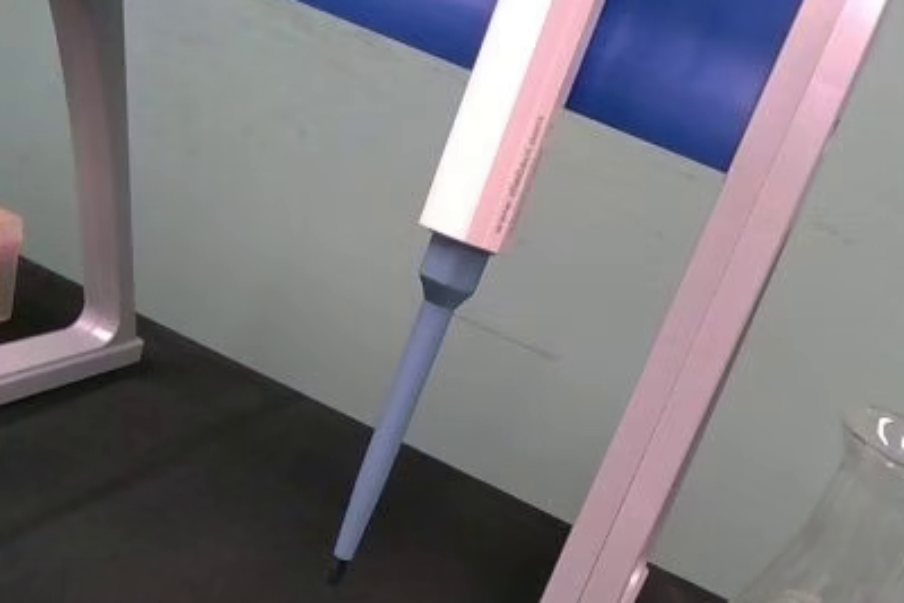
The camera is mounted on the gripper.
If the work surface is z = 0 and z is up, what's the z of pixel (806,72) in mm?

236 millimetres

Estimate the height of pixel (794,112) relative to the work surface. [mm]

226 millimetres

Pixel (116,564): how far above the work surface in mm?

0 millimetres

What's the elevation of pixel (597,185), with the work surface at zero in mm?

114 millimetres

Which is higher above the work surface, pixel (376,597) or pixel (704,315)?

Pixel (704,315)

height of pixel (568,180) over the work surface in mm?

110 millimetres

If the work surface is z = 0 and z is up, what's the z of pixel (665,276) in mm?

71 millimetres

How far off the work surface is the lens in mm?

236 millimetres

